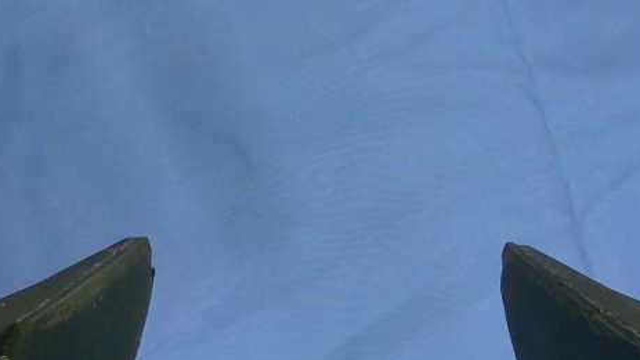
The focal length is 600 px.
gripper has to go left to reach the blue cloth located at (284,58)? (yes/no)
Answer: Yes
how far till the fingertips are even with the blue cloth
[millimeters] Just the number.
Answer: 147
